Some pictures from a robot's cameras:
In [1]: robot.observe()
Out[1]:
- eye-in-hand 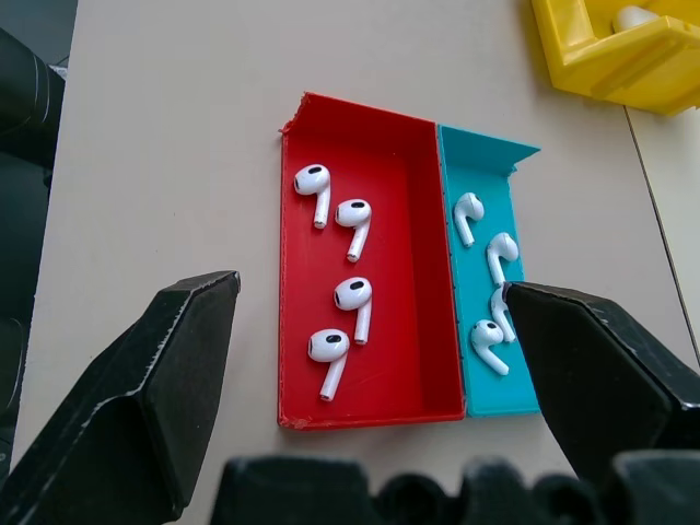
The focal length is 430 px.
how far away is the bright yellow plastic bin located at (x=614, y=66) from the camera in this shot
Roughly 29.4 cm

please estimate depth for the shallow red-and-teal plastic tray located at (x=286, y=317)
Roughly 19.2 cm

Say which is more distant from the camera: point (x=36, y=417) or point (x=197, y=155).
Point (x=197, y=155)

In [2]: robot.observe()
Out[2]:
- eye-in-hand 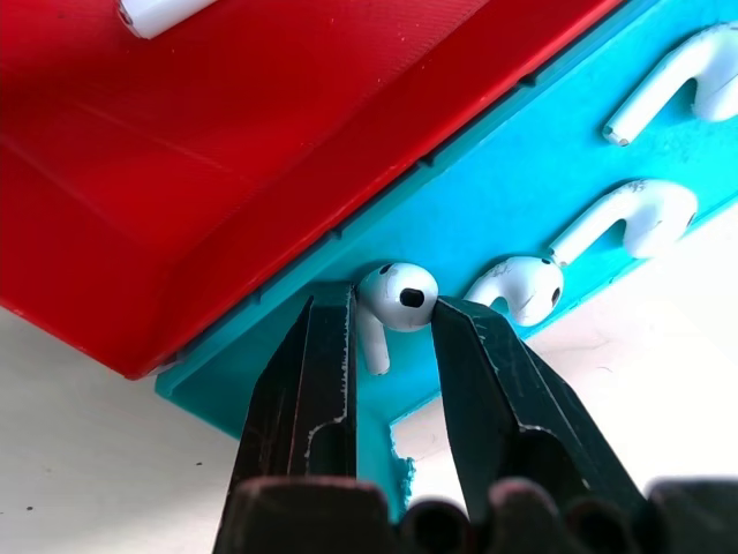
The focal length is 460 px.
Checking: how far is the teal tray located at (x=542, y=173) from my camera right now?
Roughly 9.4 cm

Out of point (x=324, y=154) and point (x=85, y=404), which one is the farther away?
Point (x=85, y=404)

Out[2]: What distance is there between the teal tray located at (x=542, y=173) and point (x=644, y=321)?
Roughly 6.0 cm

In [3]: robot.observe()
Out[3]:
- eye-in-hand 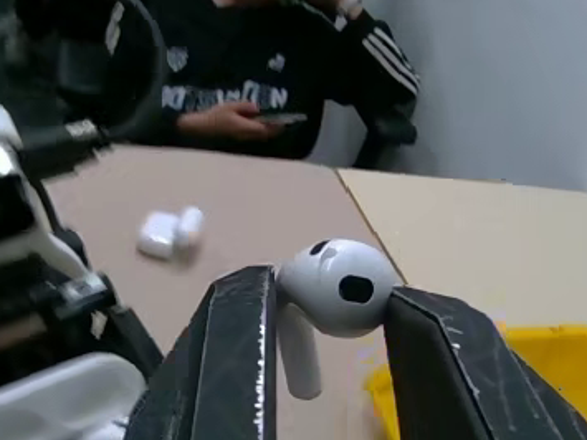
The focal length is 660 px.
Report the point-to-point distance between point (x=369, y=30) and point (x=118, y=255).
Roughly 76.6 cm

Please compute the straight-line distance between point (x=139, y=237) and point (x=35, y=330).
Roughly 33.0 cm

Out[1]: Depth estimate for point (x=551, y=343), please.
Roughly 8.4 cm

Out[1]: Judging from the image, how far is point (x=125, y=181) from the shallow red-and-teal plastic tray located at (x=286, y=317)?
Roughly 9.1 cm

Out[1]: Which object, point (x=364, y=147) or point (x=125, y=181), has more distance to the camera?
Point (x=364, y=147)

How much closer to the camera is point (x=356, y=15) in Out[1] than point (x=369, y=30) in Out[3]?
88.0 cm

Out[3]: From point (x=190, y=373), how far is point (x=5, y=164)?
Roughly 15.6 cm

